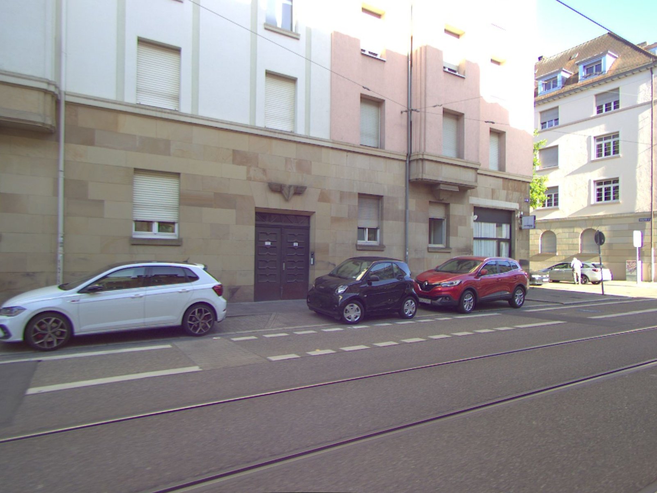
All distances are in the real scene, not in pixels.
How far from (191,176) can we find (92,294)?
5.42 meters

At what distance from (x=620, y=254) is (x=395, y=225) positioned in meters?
23.7

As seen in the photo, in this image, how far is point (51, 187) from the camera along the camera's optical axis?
9.81 m

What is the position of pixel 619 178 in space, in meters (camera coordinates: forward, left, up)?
(30.60, -21.23, 4.78)

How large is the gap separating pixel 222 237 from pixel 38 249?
4.65 metres

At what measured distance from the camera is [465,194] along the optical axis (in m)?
18.1

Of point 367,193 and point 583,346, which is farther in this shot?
point 367,193

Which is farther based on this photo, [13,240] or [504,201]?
[504,201]

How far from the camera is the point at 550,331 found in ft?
28.2

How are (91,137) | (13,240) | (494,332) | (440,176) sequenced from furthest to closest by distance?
1. (440,176)
2. (91,137)
3. (13,240)
4. (494,332)

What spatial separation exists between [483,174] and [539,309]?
824 cm

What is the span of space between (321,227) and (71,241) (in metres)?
7.50

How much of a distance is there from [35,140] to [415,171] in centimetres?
1221

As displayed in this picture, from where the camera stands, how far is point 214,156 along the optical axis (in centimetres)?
1199

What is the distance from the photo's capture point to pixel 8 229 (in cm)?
933

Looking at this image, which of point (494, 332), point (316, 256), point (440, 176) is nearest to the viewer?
point (494, 332)

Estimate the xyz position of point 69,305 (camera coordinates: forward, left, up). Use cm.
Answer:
(679, 448, -98)

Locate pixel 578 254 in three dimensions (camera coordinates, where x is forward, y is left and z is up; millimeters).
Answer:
(32808, -19730, -656)

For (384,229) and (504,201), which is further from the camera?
(504,201)

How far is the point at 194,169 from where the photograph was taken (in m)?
11.7

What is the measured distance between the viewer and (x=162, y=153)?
11207 mm

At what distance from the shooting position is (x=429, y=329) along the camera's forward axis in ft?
28.4

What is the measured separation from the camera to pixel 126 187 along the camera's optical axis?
10.7 metres
